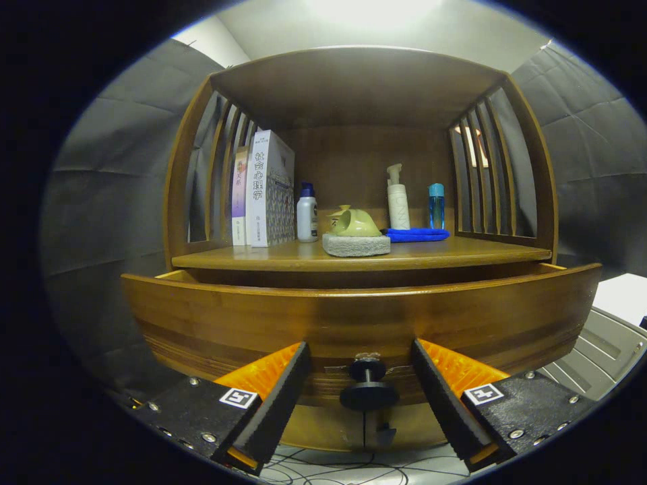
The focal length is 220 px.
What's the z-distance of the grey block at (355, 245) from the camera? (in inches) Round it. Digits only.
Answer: 9
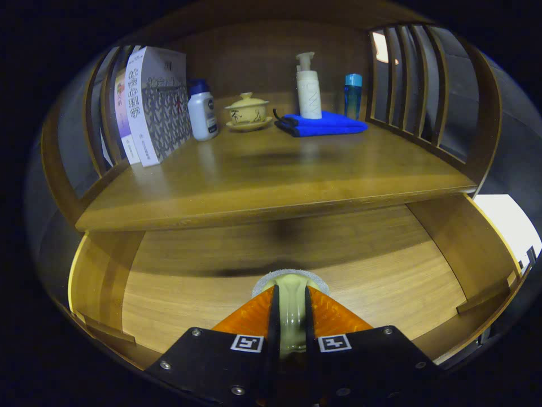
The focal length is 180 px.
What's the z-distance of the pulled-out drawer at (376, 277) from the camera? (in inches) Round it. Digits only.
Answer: 7
